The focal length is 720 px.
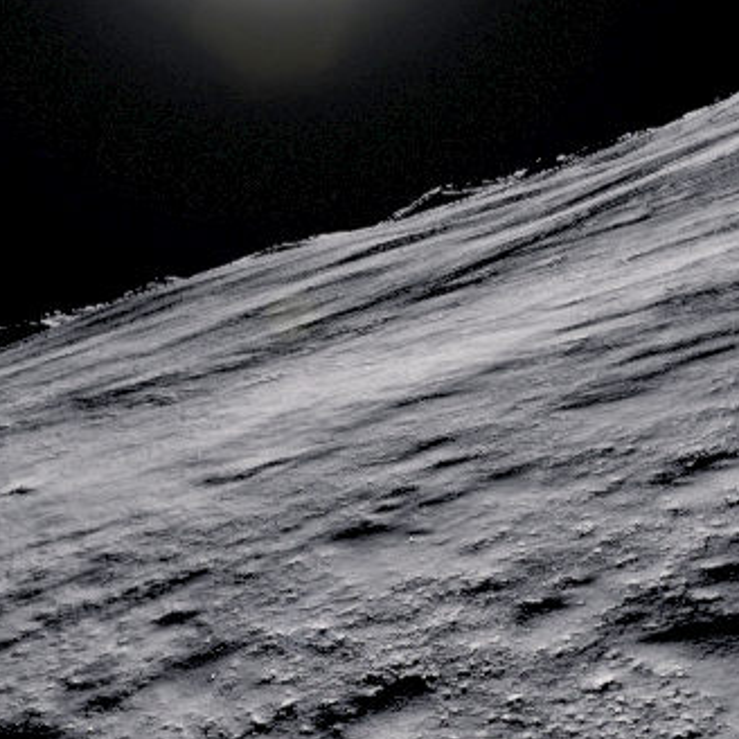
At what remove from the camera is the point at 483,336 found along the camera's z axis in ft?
59.6

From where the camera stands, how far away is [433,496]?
868 centimetres

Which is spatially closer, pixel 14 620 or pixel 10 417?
pixel 14 620

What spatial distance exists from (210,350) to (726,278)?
78.5 ft

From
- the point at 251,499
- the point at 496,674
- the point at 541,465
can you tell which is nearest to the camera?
the point at 496,674

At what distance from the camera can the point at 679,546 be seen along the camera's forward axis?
598cm

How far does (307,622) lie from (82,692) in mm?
2314

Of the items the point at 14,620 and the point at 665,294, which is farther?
the point at 665,294

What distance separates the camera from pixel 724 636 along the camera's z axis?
4.74 meters

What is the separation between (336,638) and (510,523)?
7.33ft

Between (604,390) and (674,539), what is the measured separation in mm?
4853

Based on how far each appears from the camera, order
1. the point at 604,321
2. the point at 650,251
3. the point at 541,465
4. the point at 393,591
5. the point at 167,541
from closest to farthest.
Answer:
the point at 393,591, the point at 541,465, the point at 167,541, the point at 604,321, the point at 650,251

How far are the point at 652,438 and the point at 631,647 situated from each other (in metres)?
3.97

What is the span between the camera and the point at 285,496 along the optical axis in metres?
10.4

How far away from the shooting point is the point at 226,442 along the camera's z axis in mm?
15396

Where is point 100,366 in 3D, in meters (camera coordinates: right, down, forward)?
(-15.75, -0.06, 40.82)

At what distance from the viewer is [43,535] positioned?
12483mm

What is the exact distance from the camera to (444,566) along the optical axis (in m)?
6.81

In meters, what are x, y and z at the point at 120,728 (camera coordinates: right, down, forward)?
(-2.11, 3.06, 5.65)

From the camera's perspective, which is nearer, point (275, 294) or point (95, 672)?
point (95, 672)

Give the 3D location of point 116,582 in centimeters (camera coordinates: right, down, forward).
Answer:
(-338, 285, 905)

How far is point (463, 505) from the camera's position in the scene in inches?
321

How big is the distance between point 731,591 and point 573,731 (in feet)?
5.63
